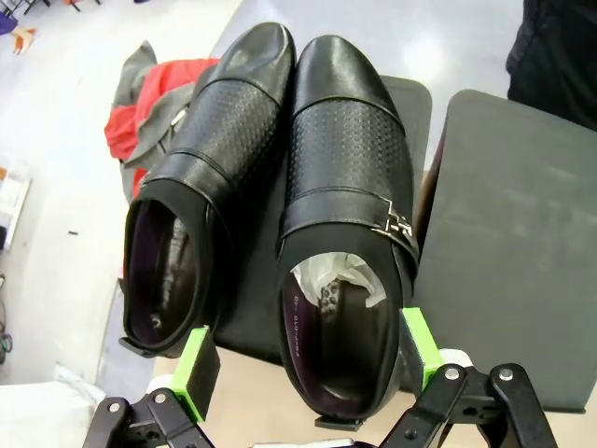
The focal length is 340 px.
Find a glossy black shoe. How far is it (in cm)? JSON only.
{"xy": [189, 212], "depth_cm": 18.9}
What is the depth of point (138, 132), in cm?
61.4
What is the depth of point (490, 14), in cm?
139.3
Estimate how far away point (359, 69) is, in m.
0.222
